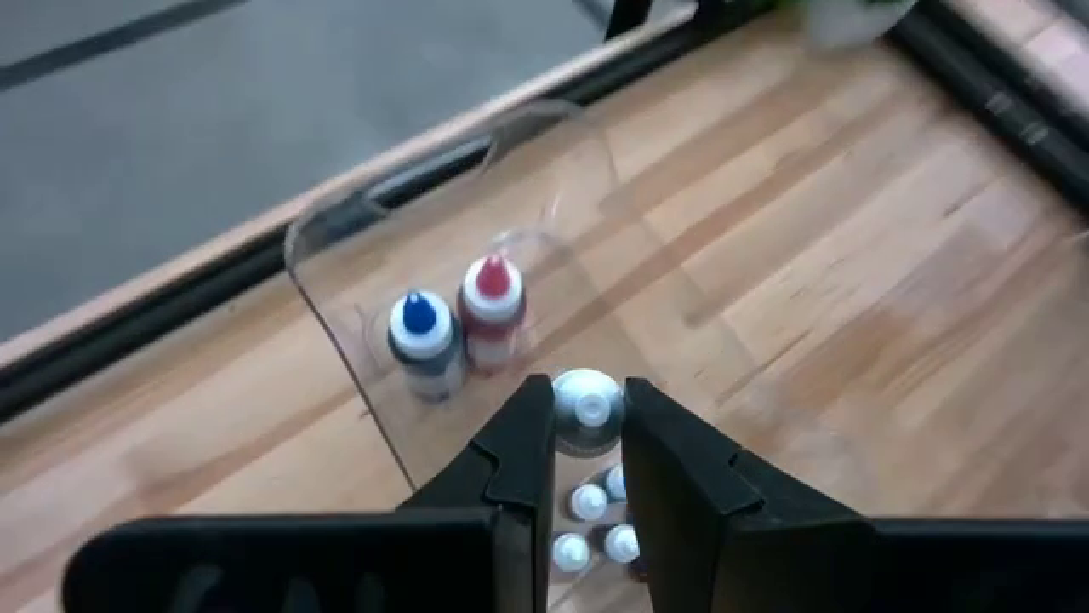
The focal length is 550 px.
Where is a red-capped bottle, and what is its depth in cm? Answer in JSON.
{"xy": [494, 290], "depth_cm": 26.2}
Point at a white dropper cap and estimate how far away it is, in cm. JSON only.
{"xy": [618, 535], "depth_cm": 28.2}
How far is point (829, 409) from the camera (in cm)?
35.9
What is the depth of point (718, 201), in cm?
40.9
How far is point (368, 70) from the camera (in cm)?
141.2
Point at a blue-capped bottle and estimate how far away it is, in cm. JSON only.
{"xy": [426, 338], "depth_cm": 24.6}
